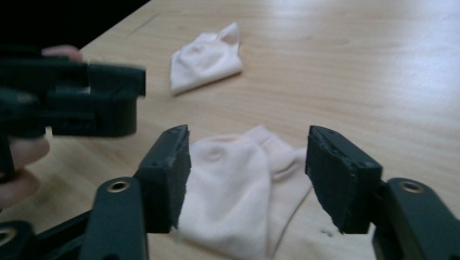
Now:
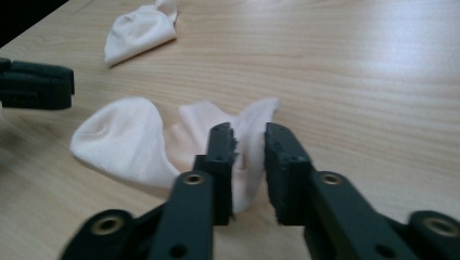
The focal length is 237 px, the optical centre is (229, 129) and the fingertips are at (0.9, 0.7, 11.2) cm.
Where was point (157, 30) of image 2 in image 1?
[225, 63]
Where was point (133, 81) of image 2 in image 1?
[201, 114]
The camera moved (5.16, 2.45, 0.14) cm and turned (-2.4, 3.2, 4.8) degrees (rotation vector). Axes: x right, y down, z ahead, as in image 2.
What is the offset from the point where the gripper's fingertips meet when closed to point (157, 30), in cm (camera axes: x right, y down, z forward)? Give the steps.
In image 1: (225, 63)
Lens distortion: small
Corrected for the turn = (225, 63) rotated by (2.4, -3.2, -4.8) degrees = (206, 53)
Disparity in x = 206 - 157 = 49 px
Pixels from centre = 206 - 229 = -23 px
Depth = (focal length * move right - pixels from centre * move ahead) / disparity = (237 * 5.16 - (-23) * 0.14) / 49 = (1222.92 - (-3.22)) / 49 = 1226.14 / 49 = 25.0 cm
Right of the camera = (x - centre x) * depth / focal length = (157 - 229) * 25.0 / 237 = -7.6 cm
Down from the camera = (y - centre y) * depth / focal length = (30 - 129) * 25.0 / 237 = -10.4 cm
Offset = (right, down, depth) - fingertips = (-7.6, -10.4, 25.0) - (0.9, 0.7, 11.2) = (-8.5, -11.1, 13.8) cm
Is that point where the fingertips would close? no
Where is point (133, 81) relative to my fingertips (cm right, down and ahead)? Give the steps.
In image 1: (201, 114)
Lens distortion: small
Corrected for the turn = (201, 114) rotated by (2.4, -3.2, -4.8) degrees = (186, 107)
Disparity in x = 186 - 133 = 53 px
Pixels from centre = 186 - 229 = -43 px
Depth = (focal length * move right - pixels from centre * move ahead) / disparity = (237 * 5.16 - (-43) * 0.14) / 53 = (1222.92 - (-6.02)) / 53 = 1228.94 / 53 = 23.2 cm
Right of the camera = (x - centre x) * depth / focal length = (133 - 229) * 23.2 / 237 = -9.4 cm
Down from the camera = (y - centre y) * depth / focal length = (81 - 129) * 23.2 / 237 = -4.7 cm
Offset = (right, down, depth) - fingertips = (-9.4, -4.7, 23.2) - (0.9, 0.7, 11.2) = (-10.3, -5.4, 12.0) cm
Is that point where the fingertips would close? no
